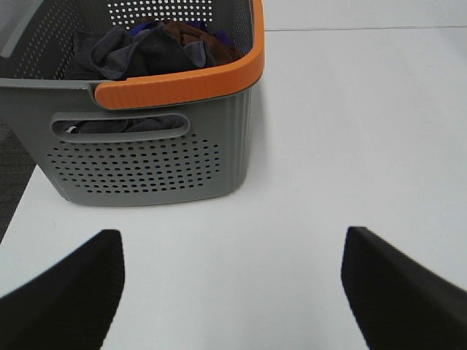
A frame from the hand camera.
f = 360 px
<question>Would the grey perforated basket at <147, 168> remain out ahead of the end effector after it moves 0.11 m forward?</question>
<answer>Yes</answer>
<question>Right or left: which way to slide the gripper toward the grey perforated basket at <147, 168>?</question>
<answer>Left</answer>
